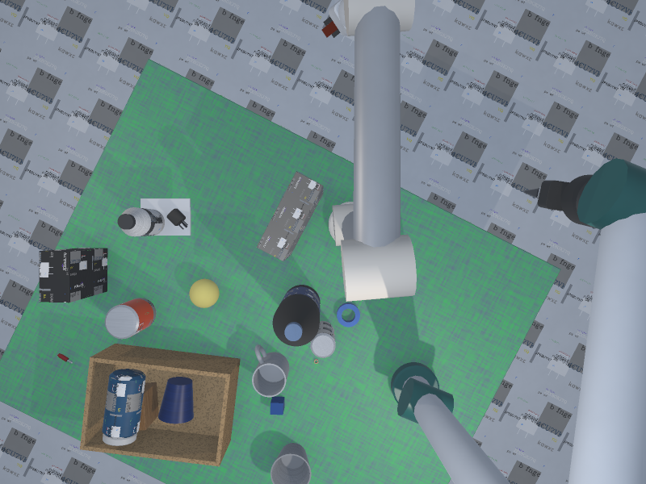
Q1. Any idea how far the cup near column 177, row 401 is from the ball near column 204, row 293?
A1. Roughly 24.8 cm.

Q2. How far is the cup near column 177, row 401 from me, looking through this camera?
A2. About 103.5 cm.

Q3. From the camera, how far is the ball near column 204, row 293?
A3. About 103.7 cm from the camera.

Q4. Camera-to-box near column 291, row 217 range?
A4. About 88.7 cm from the camera.

